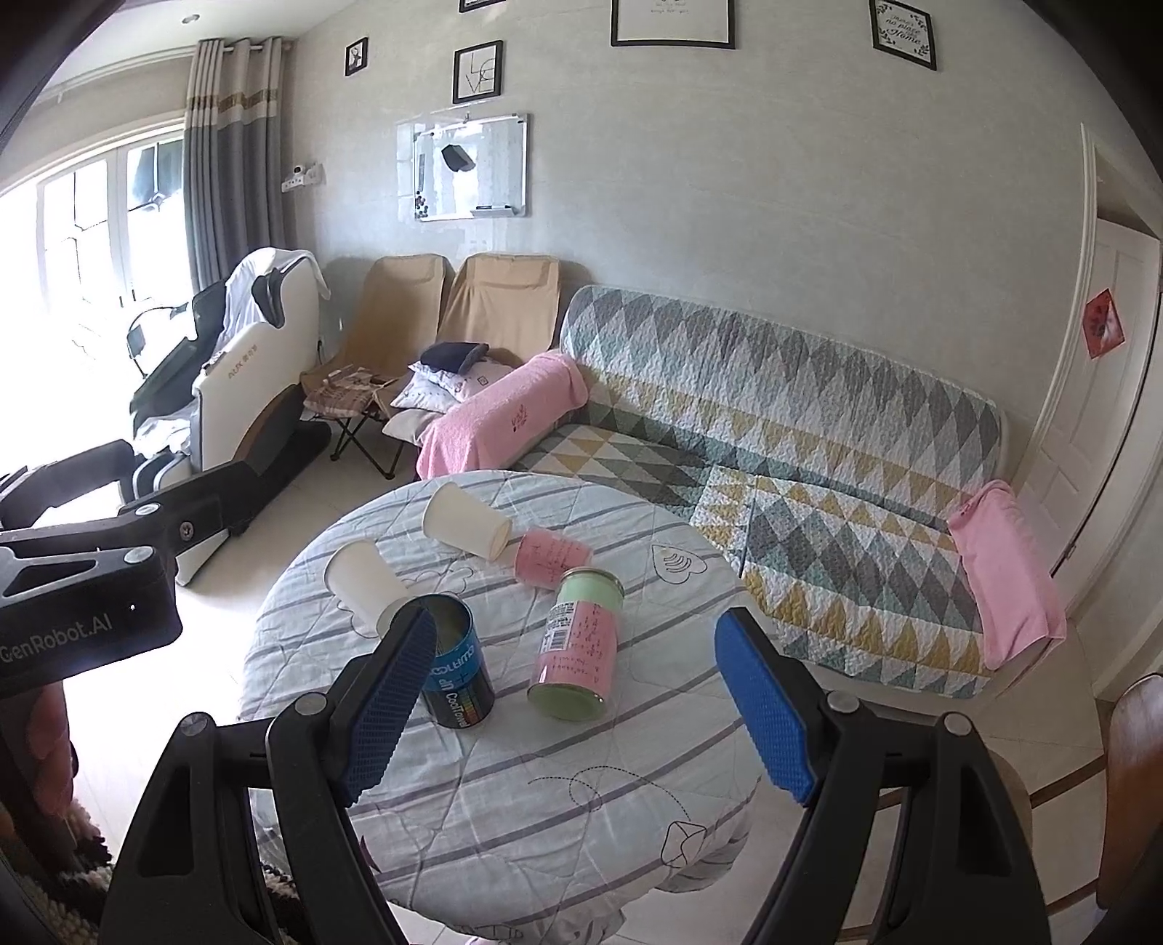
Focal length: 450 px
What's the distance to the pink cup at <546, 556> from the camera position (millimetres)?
450 millimetres, roughly.
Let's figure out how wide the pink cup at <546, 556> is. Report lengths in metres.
Approximately 0.059 metres.
